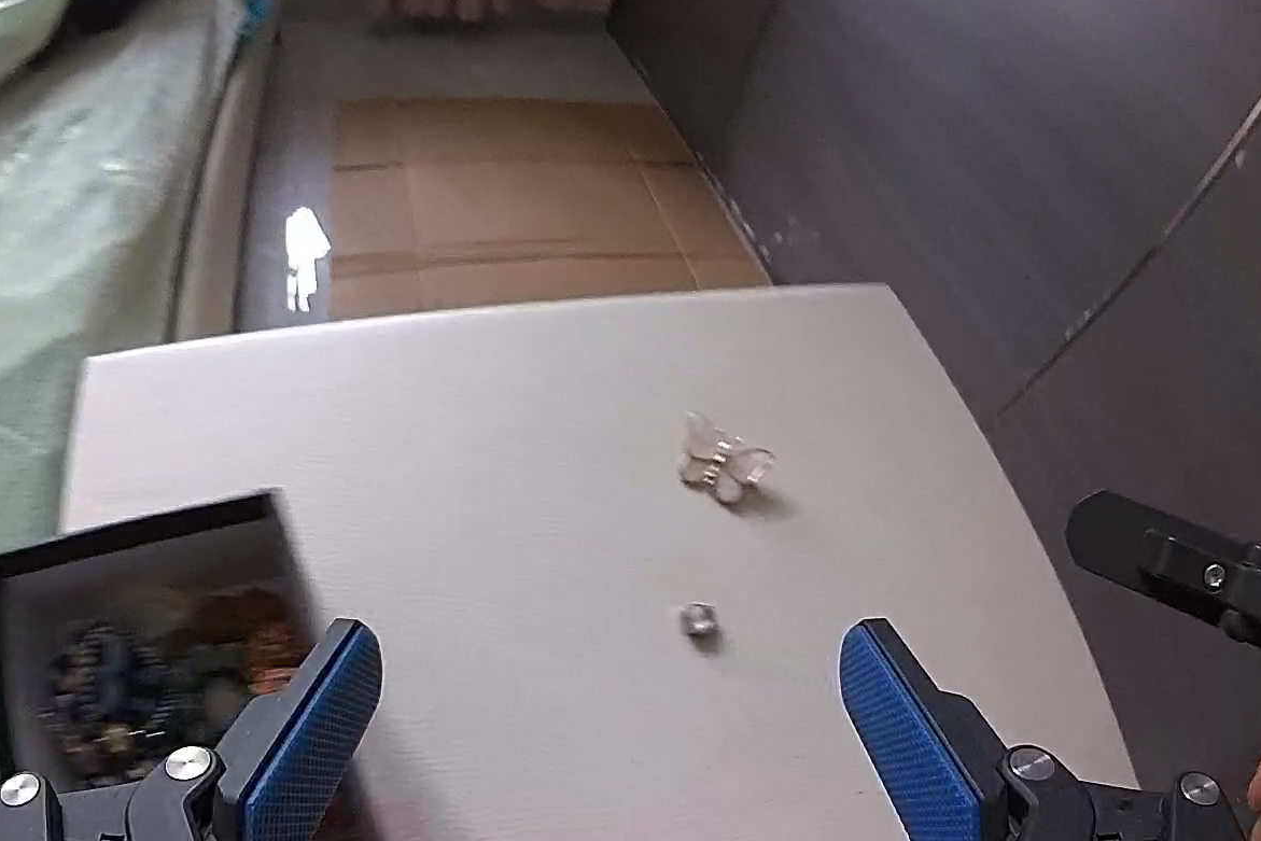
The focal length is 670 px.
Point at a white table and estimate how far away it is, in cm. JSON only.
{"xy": [559, 773], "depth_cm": 19.3}
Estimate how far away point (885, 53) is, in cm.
70.5
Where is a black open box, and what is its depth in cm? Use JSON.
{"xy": [139, 644], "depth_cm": 16.1}
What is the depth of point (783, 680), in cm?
22.8
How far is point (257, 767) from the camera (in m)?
0.067
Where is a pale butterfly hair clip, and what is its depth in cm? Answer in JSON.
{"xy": [726, 463], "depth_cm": 27.0}
